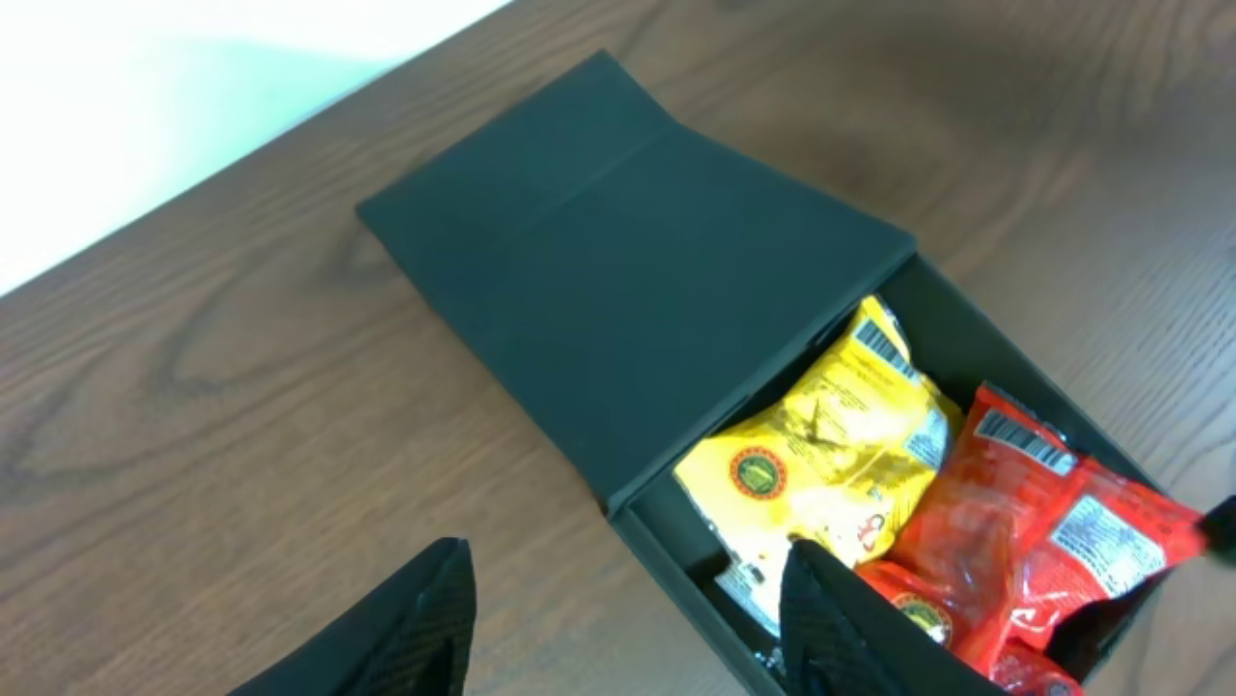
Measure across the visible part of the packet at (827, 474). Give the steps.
Actual size ≈ 8.6 cm
Opposite edges: (770, 408), (889, 545)
Apparent size = √((889 − 770)² + (545 − 408)²) = 181 px
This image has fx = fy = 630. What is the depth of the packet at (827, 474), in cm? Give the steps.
Depth = focal length × actual size / apparent size = 630 × 8.6 / 181 = 29.9 cm
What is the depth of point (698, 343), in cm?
30.1
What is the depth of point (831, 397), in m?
0.32
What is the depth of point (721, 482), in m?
0.30
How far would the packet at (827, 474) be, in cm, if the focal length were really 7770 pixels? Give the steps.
Depth = focal length × actual size / apparent size = 7770 × 8.6 / 181 = 369.2 cm
